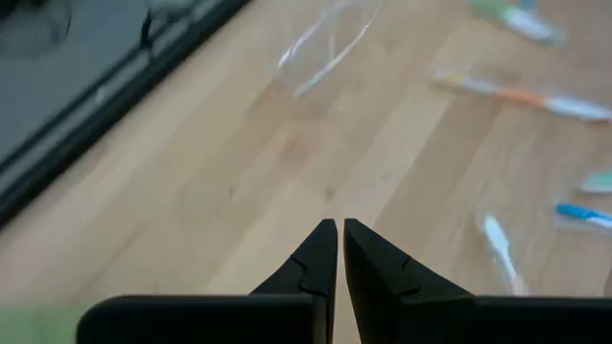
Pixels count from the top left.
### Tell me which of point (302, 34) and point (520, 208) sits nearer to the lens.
point (520, 208)

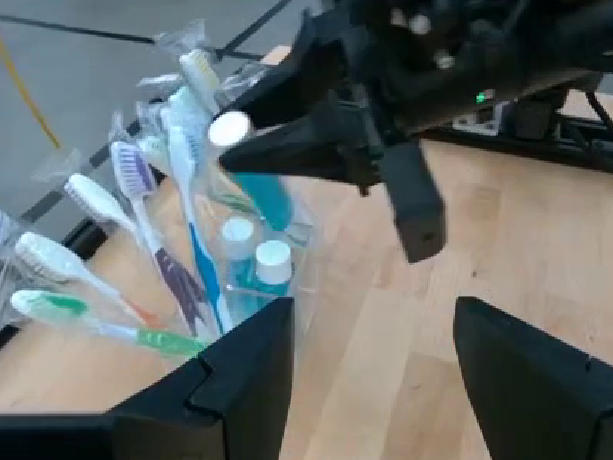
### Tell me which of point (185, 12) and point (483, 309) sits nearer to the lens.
point (483, 309)

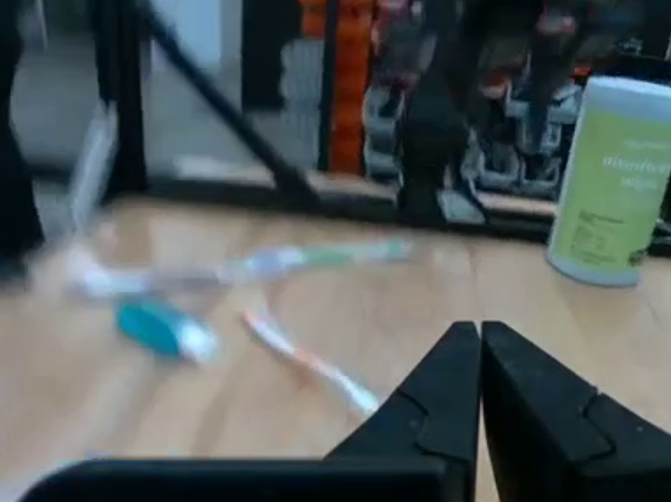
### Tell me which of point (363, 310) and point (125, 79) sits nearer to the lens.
point (363, 310)

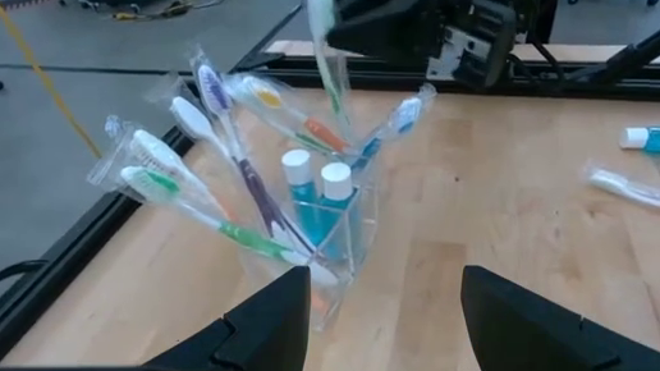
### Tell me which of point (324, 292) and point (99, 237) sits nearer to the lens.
point (324, 292)

